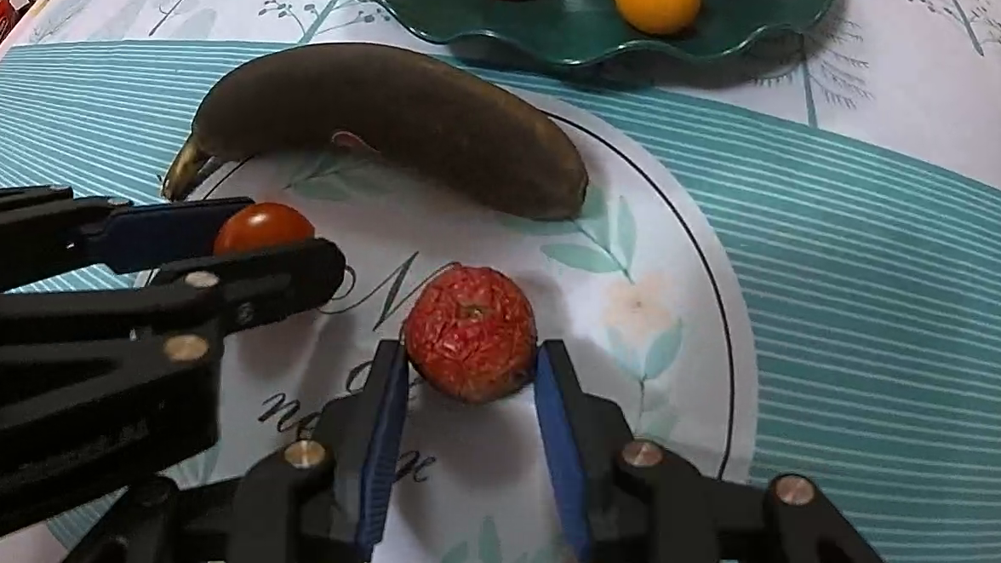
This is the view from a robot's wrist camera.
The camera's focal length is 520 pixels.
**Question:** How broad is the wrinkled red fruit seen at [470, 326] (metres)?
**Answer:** 0.030 metres.

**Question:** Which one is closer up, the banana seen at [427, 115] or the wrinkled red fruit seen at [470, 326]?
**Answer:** The wrinkled red fruit.

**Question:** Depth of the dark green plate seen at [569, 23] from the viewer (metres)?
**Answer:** 0.180 metres.

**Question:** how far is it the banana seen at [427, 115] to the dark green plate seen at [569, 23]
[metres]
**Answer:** 0.075 metres.

